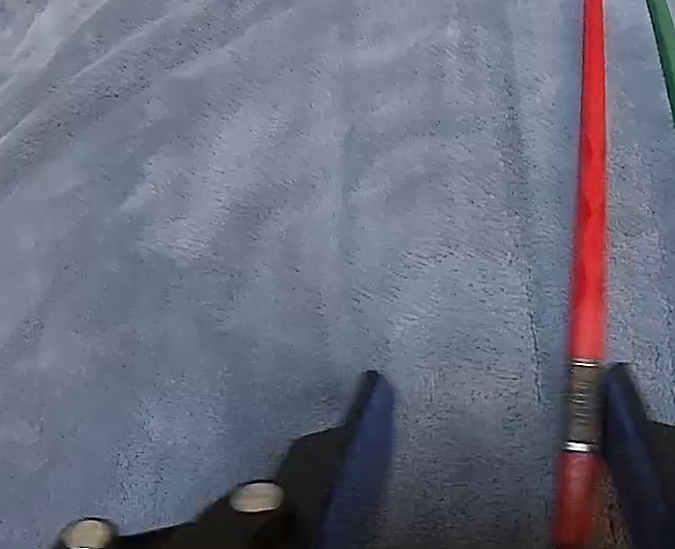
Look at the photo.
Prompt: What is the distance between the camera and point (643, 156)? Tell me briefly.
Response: Close to 14 cm.

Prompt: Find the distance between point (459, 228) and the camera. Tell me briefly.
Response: Depth: 14 cm.

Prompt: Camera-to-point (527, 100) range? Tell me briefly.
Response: About 15 cm.

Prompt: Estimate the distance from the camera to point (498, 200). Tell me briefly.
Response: Somewhere near 14 cm.

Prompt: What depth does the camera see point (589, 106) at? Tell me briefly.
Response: Depth: 15 cm.

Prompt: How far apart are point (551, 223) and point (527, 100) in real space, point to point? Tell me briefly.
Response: About 4 cm apart.

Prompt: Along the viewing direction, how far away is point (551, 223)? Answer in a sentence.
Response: It's roughly 14 cm from the lens.

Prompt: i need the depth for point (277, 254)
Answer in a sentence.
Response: The camera is 15 cm from point (277, 254).

